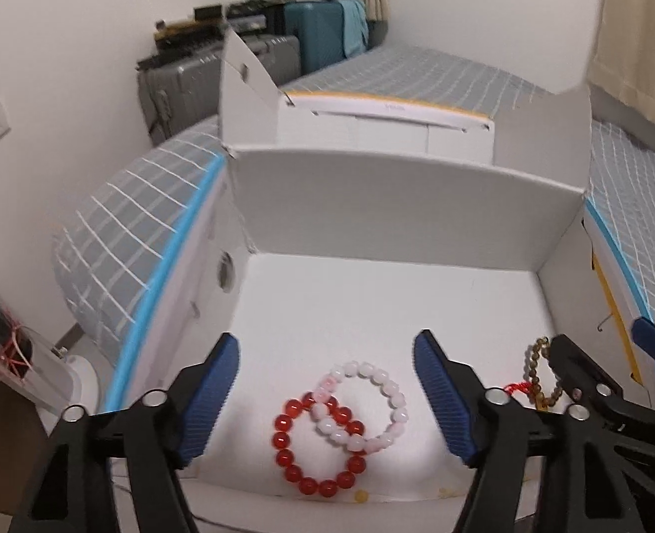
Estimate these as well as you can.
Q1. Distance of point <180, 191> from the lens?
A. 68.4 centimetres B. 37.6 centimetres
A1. B

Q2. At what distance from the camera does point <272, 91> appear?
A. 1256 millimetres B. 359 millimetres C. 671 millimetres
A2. B

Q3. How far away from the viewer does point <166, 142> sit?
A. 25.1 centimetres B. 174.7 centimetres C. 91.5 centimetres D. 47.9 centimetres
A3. D

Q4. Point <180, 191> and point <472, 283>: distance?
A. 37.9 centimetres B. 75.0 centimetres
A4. A

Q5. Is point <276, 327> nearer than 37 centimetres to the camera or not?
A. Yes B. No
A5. A

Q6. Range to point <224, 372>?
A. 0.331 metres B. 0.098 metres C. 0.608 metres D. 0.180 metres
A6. B

